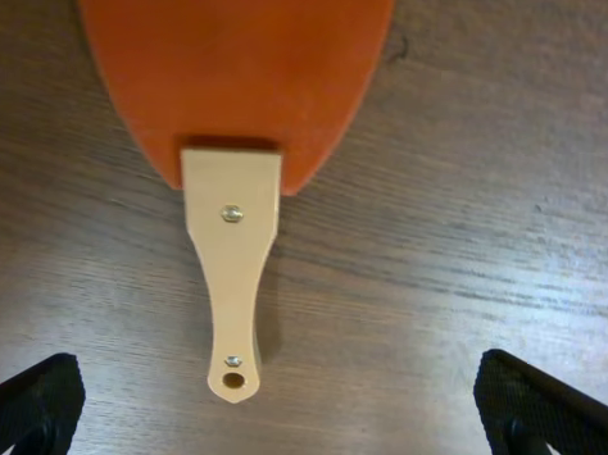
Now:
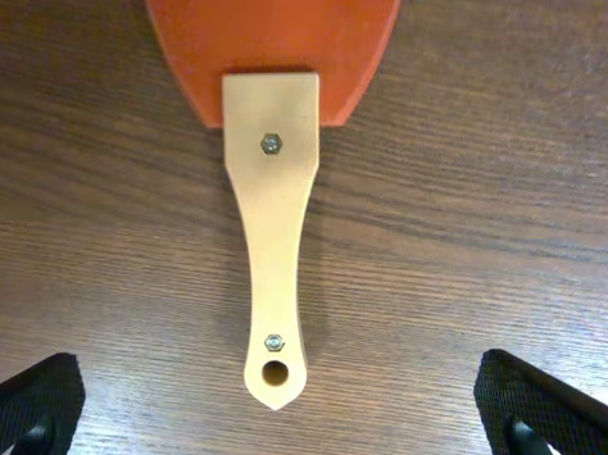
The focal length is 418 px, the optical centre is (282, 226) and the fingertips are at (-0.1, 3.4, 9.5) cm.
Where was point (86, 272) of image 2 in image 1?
[61, 288]
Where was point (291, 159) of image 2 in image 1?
[251, 227]
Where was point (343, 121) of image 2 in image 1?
[303, 189]
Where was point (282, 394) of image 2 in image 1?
[240, 393]
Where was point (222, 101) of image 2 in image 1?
[182, 171]
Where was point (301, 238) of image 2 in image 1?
[259, 285]
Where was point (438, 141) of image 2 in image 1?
[397, 203]
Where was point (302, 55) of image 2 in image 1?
[266, 130]
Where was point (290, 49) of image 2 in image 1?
[254, 123]
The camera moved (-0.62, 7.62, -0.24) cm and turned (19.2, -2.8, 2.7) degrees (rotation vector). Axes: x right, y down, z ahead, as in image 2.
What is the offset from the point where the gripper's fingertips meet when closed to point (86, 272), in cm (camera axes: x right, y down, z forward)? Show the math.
Match in image 1: (61, 288)
Lens distortion: small
Without the rotation = (61, 288) rotated by (-19.2, 2.8, -2.7) degrees = (69, 453)
Parallax in y = 453 − 272 = 181 px
Pixels from centre = 453 − 226 = 227 px
Depth = (focal length × move down − pixels from centre × move ahead) ÷ parallax = (418 × 7.62 − 227 × (-0.24)) ÷ 181 = (3185.16 − (-54.48)) ÷ 181 = 3239.64 ÷ 181 = 17.9 cm
Right of the camera = (x − centre x) × depth ÷ focal length = (86 − 282) × 17.9 ÷ 418 = -8.4 cm
Down from the camera = (y − centre y) × depth ÷ focal length = (272 − 226) × 17.9 ÷ 418 = 2.0 cm
From the fingertips = (right, down, depth) − fingertips = (-8.4, 2.0, 17.9) − (-0.1, 3.4, 9.5) = (-8.3, -1.4, 8.4) cm
Between the fingers? no
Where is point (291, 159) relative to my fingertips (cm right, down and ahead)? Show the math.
Match in image 1: (251, 227)
Lens distortion: small
Without the rotation = (251, 227) rotated by (-19.2, 2.8, -2.7) degrees = (274, 374)
Parallax in y = 374 − 159 = 215 px
Pixels from centre = 374 − 226 = 148 px
Depth = (focal length × move down − pixels from centre × move ahead) ÷ parallax = (418 × 7.62 − 148 × (-0.24)) ÷ 215 = (3185.16 − (-35.52)) ÷ 215 = 3220.68 ÷ 215 = 15.0 cm
Right of the camera = (x − centre x) × depth ÷ focal length = (291 − 282) × 15.0 ÷ 418 = 0.3 cm
Down from the camera = (y − centre y) × depth ÷ focal length = (159 − 226) × 15.0 ÷ 418 = -2.4 cm
From the fingertips = (right, down, depth) − fingertips = (0.3, -2.4, 15.0) − (-0.1, 3.4, 9.5) = (0.4, -5.8, 5.5) cm
Between the fingers? no
